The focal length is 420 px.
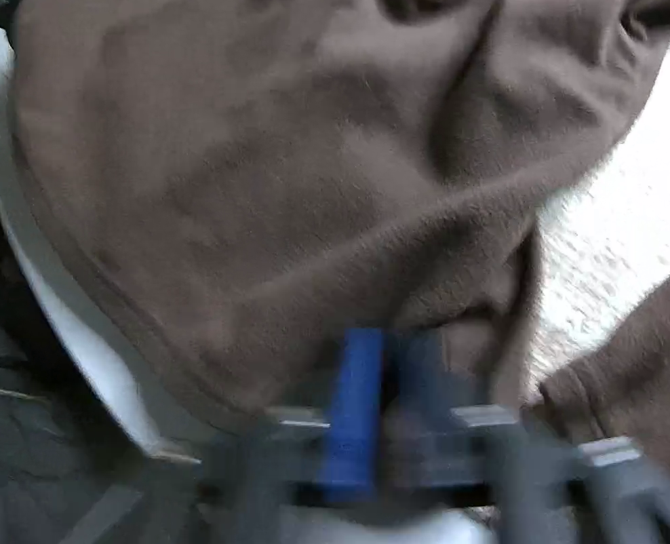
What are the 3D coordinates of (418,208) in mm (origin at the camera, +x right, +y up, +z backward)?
(29, 22, -143)

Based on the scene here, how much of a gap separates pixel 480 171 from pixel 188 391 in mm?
137

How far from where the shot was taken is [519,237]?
14.0 cm

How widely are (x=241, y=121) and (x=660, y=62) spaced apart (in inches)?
8.58

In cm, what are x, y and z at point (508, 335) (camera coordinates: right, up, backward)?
(6.1, -2.4, -13.8)

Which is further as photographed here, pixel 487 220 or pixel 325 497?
pixel 487 220

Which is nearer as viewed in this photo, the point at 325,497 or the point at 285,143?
the point at 325,497

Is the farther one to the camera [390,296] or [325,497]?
[390,296]

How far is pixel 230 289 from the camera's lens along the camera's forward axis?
0.153 metres

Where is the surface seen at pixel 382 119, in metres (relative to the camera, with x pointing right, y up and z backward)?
(0.018, 0.060, -0.157)

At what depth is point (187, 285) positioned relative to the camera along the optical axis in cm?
15.5

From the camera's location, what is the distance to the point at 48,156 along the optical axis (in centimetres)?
17.0

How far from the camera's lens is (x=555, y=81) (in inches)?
5.66

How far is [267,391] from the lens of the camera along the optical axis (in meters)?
0.143

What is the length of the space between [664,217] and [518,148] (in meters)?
0.077

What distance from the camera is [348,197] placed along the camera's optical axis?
148 millimetres

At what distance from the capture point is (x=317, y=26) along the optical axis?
169 mm

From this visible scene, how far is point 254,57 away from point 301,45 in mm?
23

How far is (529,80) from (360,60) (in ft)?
0.234

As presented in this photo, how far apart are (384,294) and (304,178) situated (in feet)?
0.171

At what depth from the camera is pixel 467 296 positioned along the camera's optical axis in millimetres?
137
